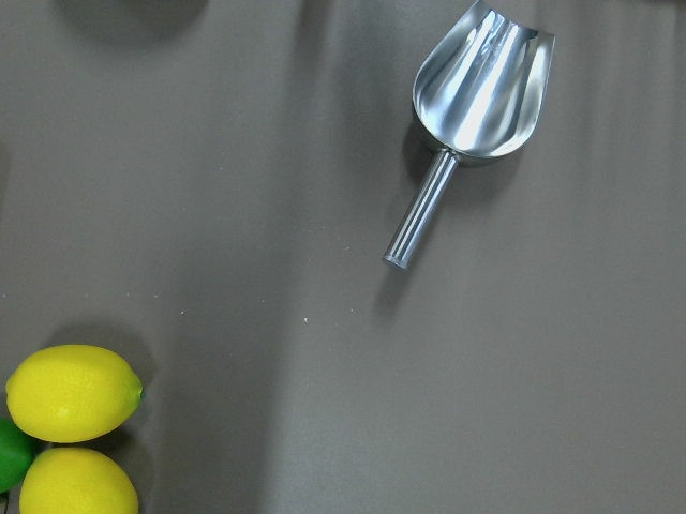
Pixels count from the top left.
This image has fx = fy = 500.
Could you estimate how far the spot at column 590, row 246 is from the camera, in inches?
Roughly 16.0 inches.
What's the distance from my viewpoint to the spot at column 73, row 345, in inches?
Roughly 14.1 inches.
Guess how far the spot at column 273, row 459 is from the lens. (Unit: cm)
Roughly 38.6 centimetres.
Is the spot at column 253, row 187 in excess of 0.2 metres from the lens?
Yes.
